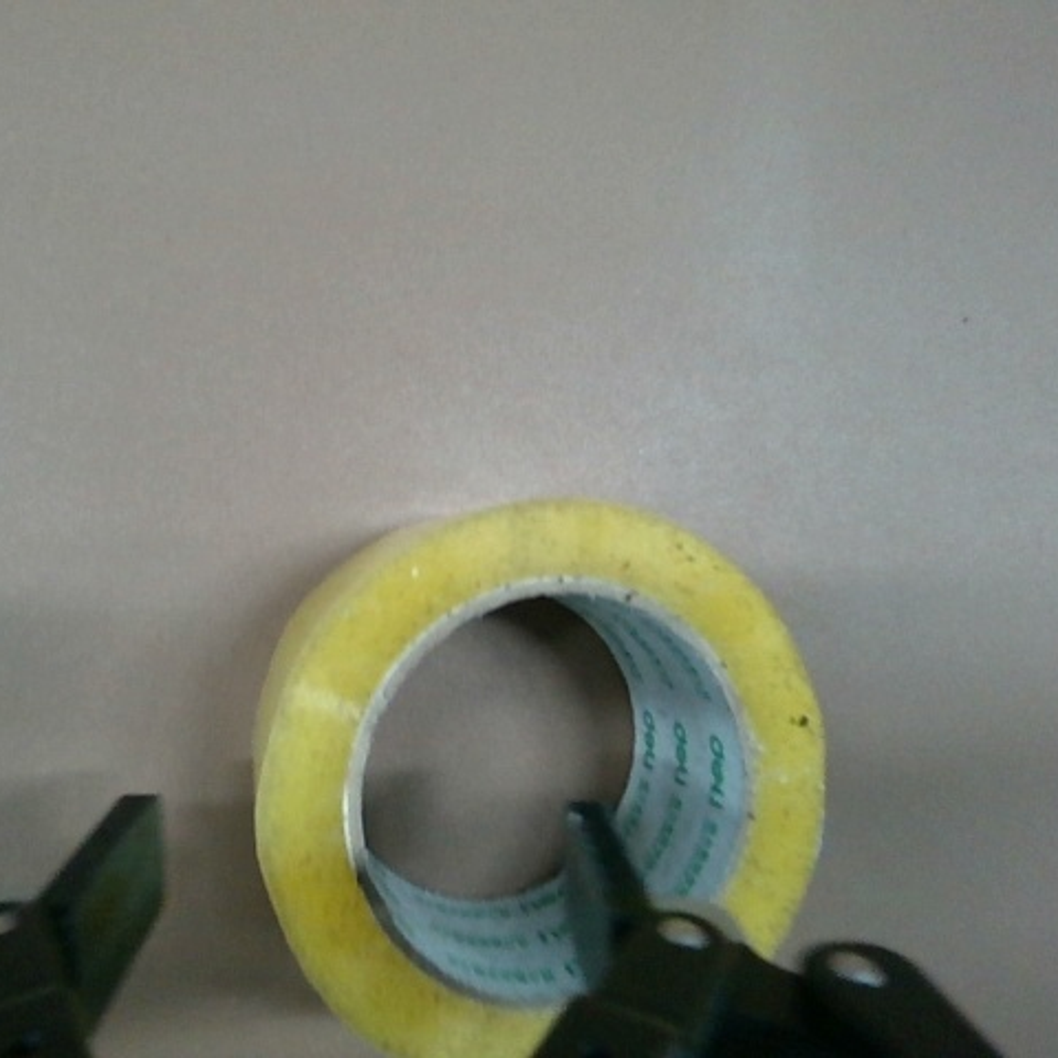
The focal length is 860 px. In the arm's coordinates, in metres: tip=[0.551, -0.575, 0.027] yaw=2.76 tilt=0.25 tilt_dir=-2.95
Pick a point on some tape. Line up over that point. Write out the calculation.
Tape: at (437, 975)
Where the gripper would land: (363, 861)
Offset right in the picture ≈ 0.010 m
Offset up in the picture ≈ -0.013 m
Picture right, in the arm's axes = (cos(yaw), sin(yaw)) = (cos(2.76), sin(2.76)) = (-0.928, 0.372)
Picture up, in the arm's axes = (-sin(yaw), cos(yaw)) = (-0.372, -0.928)
Move = offset right * picture right + offset up * picture up = 0.010 * (-0.928, 0.372) + (-0.013) * (-0.372, -0.928) = (-0.004, 0.016) m
New position = tip + move = (0.551, -0.575) + (-0.004, 0.016) = (0.547, -0.559) m
Distance to move = sqrt((-0.004)^2 + 0.016^2) = 0.016 m
Lined up before the move (within 0.02 m)? 0.016 < 0.02, so yes
